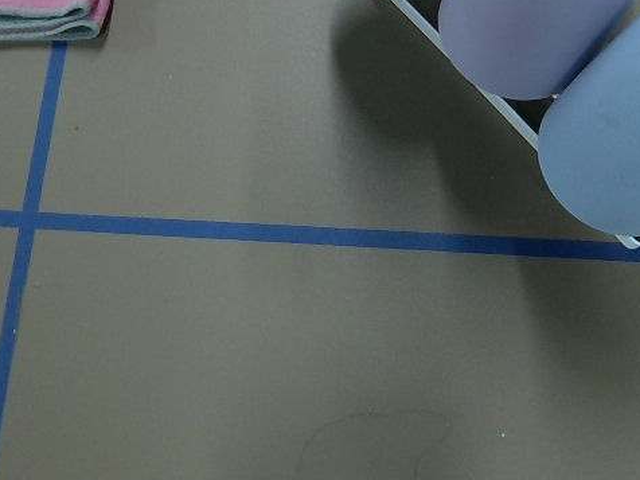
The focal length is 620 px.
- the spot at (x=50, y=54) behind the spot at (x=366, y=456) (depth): 0.064 metres.
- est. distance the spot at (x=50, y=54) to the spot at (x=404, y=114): 0.222 metres.
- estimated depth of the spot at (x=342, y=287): 0.341 metres.
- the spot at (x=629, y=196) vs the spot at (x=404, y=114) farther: The spot at (x=404, y=114).
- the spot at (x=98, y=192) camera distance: 0.371 metres.
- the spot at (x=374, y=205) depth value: 0.346 metres.
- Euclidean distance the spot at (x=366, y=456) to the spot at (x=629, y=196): 0.187 metres.
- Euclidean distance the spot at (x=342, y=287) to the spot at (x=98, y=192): 0.154 metres.
